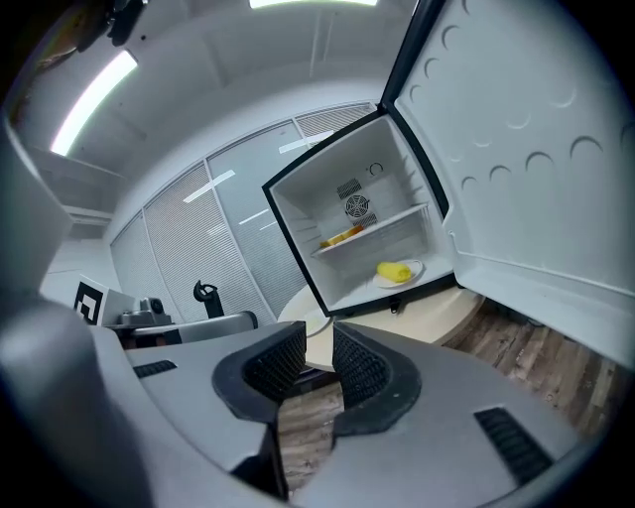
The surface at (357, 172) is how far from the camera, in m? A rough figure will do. approx. 0.50 m
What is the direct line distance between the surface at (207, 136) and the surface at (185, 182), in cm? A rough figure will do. approx. 63 cm
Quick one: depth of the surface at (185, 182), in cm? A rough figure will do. approx. 132 cm
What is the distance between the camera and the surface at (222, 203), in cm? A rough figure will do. approx. 138 cm
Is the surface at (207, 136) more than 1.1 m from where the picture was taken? yes
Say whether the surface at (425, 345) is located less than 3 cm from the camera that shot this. no
